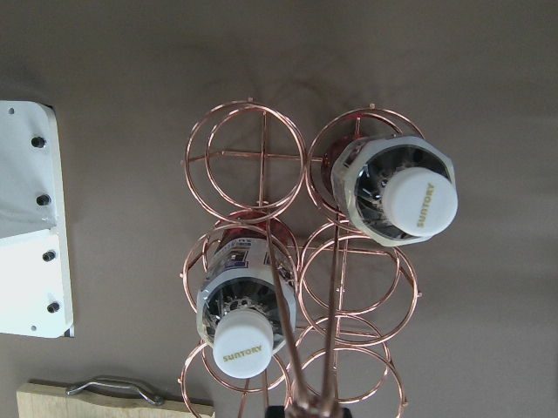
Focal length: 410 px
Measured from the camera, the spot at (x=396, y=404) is 0.430 meters away.
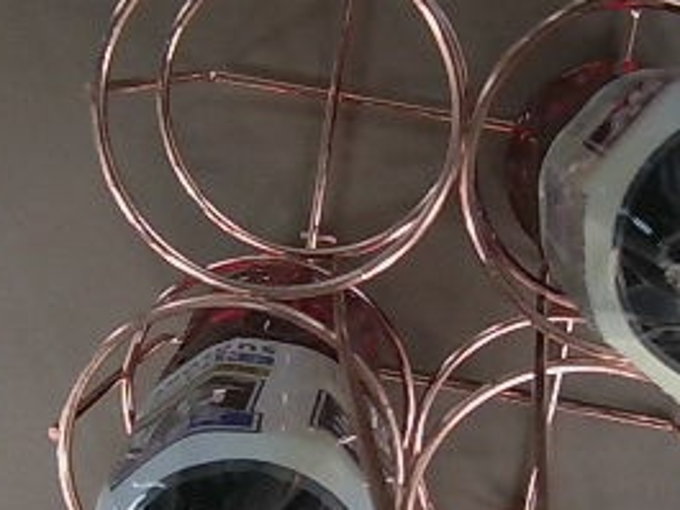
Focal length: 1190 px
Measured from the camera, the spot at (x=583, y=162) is 0.244 meters away.
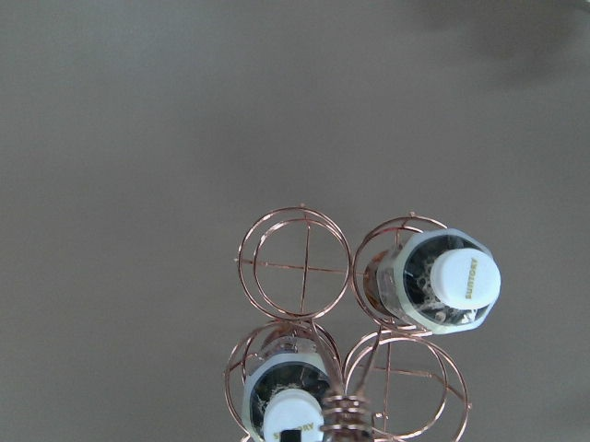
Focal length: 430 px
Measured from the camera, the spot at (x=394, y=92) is 0.523 meters away.
